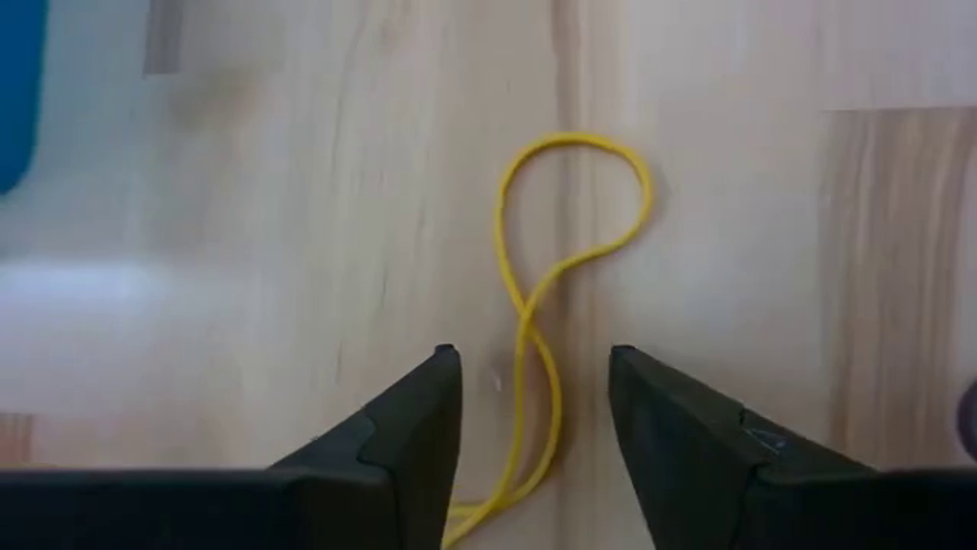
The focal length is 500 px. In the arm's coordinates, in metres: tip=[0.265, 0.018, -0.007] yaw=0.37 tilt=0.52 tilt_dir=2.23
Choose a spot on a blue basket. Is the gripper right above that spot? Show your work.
Blue basket: pixel (25, 78)
Where the gripper would land: (539, 365)
Offset right in the picture: about -0.144 m
Offset up in the picture: about 0.079 m
Picture right, in the arm's axes = (cos(yaw), sin(yaw)) = (cos(0.37), sin(0.37)) = (0.932, 0.362)
Picture up, in the arm's axes = (-sin(yaw), cos(yaw)) = (-0.362, 0.932)
Move = offset right * picture right + offset up * picture up = -0.144 * (0.932, 0.362) + 0.079 * (-0.362, 0.932) = (-0.163, 0.022) m
Target = tip + move = (0.265, 0.018) + (-0.163, 0.022) = (0.102, 0.040) m
Length of the move = sqrt((-0.163)^2 + 0.022^2) = 0.164 m
Lined up (within 0.02 m)? 0.164 >= 0.02, so no
